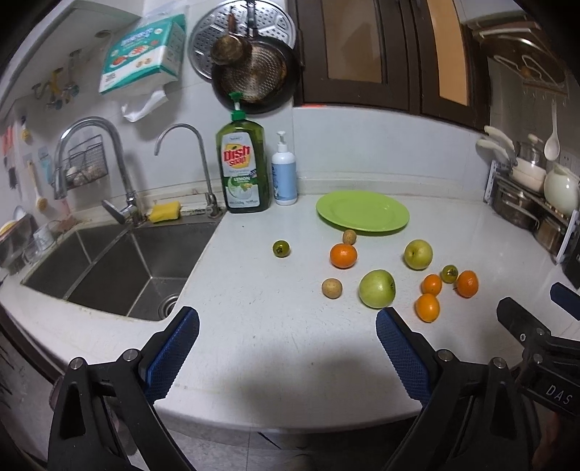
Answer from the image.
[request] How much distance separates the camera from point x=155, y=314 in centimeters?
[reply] 55.0 centimeters.
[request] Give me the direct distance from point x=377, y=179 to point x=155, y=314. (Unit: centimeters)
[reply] 76.6 centimeters.
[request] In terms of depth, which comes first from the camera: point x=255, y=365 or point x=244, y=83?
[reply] Point x=255, y=365.
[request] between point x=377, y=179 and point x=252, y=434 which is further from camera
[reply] Point x=377, y=179.
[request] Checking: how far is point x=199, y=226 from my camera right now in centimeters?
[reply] 56.1 centimeters.
